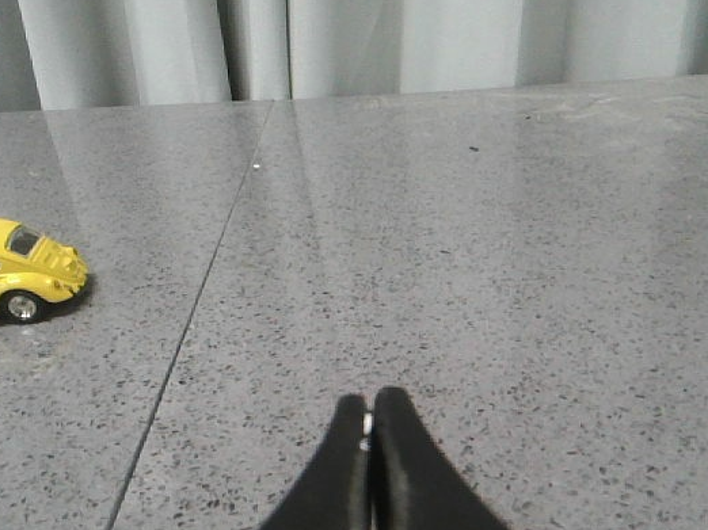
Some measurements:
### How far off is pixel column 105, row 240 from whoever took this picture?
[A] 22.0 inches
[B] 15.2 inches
[B]

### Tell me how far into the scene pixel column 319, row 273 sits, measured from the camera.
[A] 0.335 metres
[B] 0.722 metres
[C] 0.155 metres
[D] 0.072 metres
[A]

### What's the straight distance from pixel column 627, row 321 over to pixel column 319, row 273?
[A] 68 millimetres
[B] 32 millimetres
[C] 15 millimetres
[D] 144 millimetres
[D]

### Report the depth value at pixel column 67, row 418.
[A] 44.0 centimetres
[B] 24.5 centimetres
[B]

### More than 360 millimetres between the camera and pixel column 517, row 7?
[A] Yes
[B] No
[A]

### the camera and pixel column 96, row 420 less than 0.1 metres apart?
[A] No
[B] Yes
[A]

